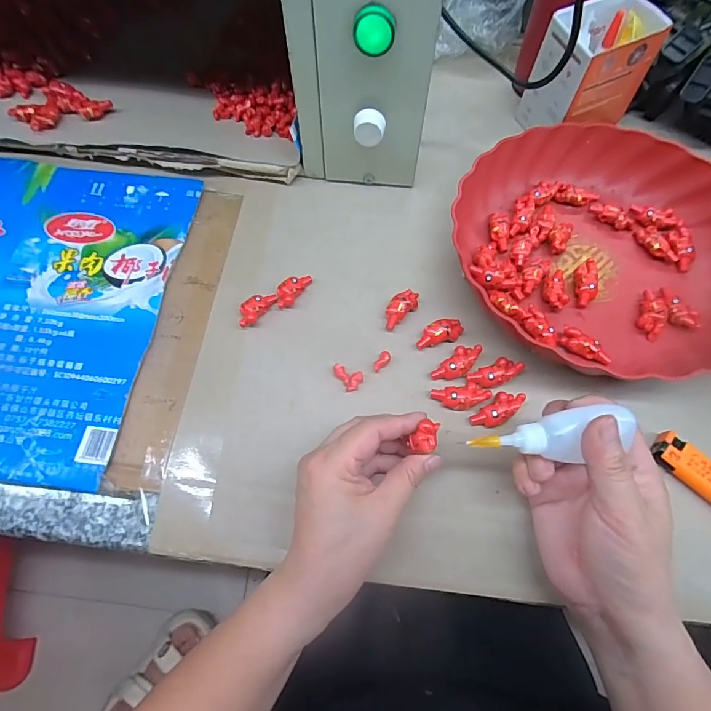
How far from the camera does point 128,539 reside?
0.297m

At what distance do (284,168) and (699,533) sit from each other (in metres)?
0.440

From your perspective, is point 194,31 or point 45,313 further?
point 194,31

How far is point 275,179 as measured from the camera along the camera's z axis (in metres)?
0.419

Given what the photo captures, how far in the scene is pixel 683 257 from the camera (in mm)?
372

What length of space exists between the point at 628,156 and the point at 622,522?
342 mm

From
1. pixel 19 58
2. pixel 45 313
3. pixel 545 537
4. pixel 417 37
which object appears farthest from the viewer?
pixel 19 58

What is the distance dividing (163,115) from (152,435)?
31.8 centimetres

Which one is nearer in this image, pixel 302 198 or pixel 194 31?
pixel 302 198

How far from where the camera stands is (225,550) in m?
0.293

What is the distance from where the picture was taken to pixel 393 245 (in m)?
0.393

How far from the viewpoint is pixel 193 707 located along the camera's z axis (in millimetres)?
239

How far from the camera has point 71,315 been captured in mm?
358

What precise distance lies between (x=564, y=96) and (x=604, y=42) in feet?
0.245

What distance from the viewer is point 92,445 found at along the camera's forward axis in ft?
1.023

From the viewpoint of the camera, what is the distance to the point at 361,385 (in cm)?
33.1

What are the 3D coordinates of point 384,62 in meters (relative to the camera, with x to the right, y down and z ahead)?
(0.022, -0.216, 0.319)

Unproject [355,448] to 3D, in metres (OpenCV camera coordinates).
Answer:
(0.000, 0.054, 0.251)

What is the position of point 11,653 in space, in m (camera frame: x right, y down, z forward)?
(-0.675, 0.586, 0.850)

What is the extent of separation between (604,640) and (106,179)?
0.536 meters

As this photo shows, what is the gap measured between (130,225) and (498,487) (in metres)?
0.384

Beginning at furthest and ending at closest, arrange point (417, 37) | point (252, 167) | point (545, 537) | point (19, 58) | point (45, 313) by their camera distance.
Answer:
point (19, 58) → point (252, 167) → point (45, 313) → point (417, 37) → point (545, 537)

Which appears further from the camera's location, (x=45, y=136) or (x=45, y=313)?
(x=45, y=136)
